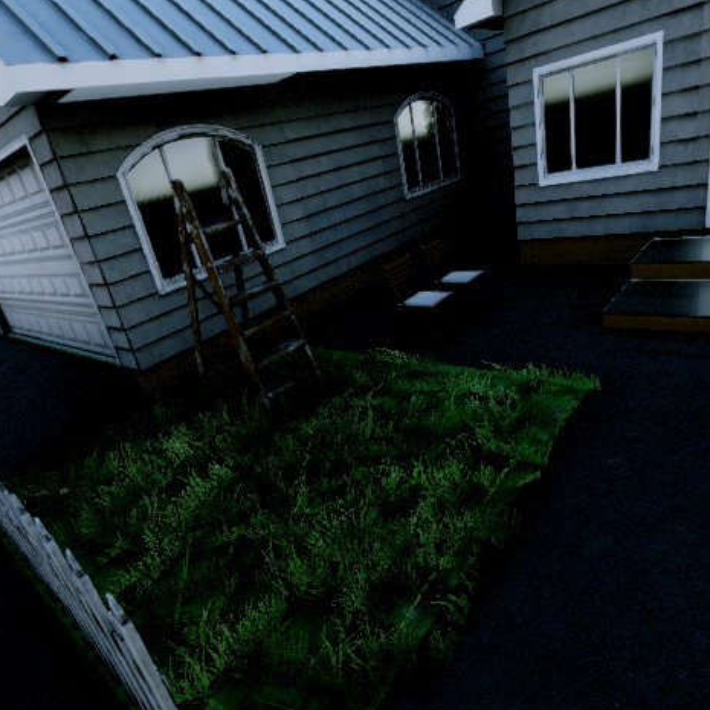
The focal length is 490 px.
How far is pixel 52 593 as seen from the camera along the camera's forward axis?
305cm

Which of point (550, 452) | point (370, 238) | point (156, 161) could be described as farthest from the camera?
point (370, 238)

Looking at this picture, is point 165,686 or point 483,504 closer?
point 165,686

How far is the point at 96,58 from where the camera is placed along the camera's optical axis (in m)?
4.23

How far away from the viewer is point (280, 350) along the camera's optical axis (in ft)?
15.0

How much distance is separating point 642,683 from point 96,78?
5575mm

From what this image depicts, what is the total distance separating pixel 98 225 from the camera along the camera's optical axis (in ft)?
15.7

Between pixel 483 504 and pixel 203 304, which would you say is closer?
pixel 483 504

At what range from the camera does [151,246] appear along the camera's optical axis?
5304mm

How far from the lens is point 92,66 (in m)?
4.19

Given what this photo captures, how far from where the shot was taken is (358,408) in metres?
4.54

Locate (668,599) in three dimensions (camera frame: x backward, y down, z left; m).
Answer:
(-2.34, 1.12, -1.42)

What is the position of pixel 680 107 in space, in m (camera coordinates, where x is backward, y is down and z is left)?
(-5.60, -2.67, -3.49)

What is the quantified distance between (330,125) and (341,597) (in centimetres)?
648

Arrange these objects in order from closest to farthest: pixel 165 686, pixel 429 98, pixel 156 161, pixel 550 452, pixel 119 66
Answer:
pixel 165 686 < pixel 550 452 < pixel 119 66 < pixel 156 161 < pixel 429 98

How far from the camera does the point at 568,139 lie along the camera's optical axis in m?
6.42

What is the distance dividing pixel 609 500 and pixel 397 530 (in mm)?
1242

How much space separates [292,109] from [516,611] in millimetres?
6388

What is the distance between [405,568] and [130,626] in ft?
5.39

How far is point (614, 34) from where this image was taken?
568cm

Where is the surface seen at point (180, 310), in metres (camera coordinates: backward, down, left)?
(-5.60, -0.52, 2.06)

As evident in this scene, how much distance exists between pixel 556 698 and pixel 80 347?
268 inches
